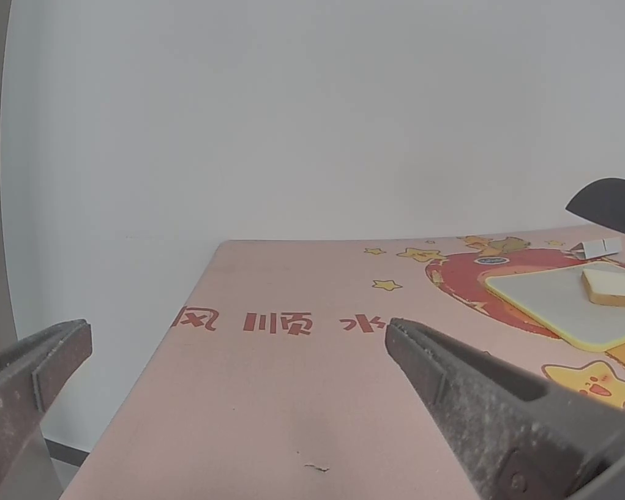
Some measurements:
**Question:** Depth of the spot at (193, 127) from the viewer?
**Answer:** 52.2 cm

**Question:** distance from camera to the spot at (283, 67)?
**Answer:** 52.5 cm

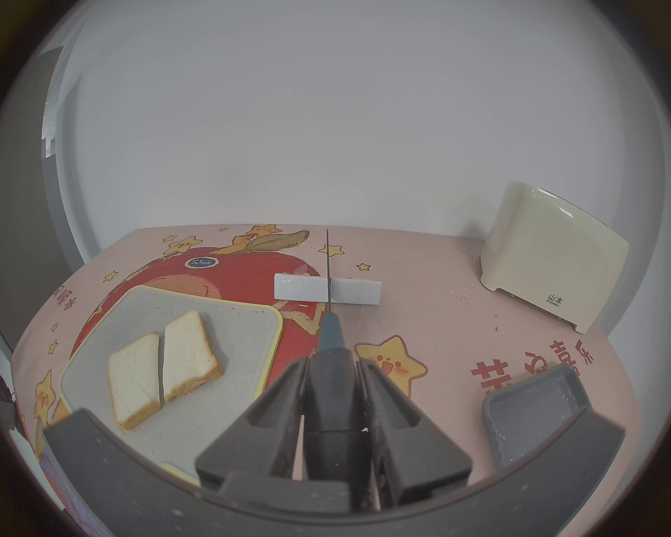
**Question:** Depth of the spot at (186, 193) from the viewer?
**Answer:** 32.7 cm

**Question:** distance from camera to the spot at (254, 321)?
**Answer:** 15.7 cm

